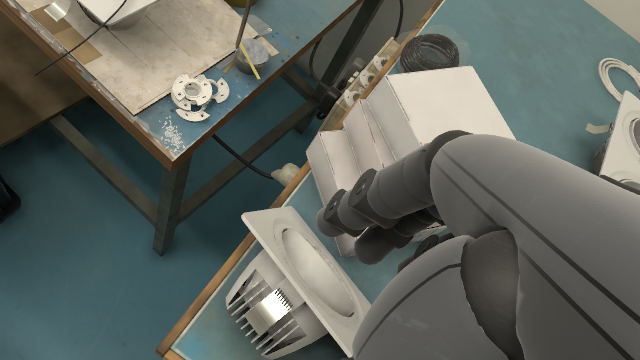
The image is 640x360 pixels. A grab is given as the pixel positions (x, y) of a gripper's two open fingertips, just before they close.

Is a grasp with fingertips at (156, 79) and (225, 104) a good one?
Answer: Yes

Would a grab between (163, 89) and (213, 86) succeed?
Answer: Yes

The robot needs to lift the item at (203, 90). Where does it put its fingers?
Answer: [[157, 77], [224, 108]]

